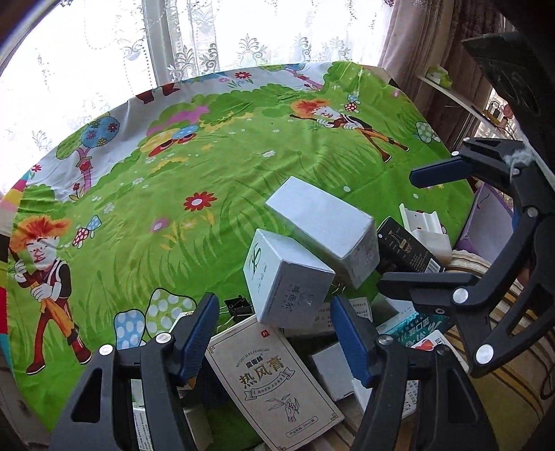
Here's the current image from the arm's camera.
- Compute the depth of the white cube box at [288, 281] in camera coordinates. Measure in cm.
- 11.2 cm.
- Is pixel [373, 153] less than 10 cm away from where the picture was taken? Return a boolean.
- False
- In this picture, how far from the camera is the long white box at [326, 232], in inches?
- 5.3 in.
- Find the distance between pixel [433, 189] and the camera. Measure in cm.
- 27.9 cm.
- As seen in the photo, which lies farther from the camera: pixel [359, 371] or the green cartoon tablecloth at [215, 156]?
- The green cartoon tablecloth at [215, 156].
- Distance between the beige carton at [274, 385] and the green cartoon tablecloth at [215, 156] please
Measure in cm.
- 29.9 cm.
